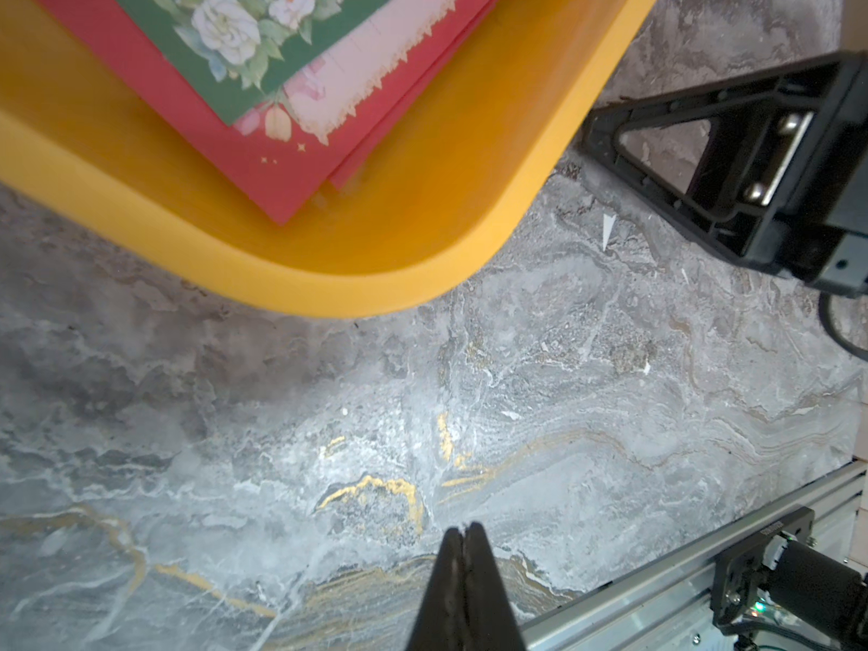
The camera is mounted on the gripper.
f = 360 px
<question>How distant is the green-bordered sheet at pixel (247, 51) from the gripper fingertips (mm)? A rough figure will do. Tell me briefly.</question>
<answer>146 millimeters.</answer>
